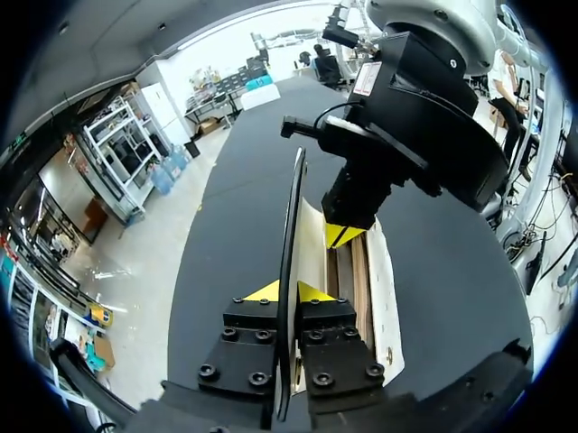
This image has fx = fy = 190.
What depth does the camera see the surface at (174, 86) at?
358.7 centimeters.
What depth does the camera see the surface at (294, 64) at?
393.9 centimeters.
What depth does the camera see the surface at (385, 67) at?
7.8 centimeters.
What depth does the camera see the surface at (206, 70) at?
371.2 centimeters.
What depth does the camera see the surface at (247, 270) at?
35.4 centimeters.
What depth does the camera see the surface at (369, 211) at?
15.5 centimeters.
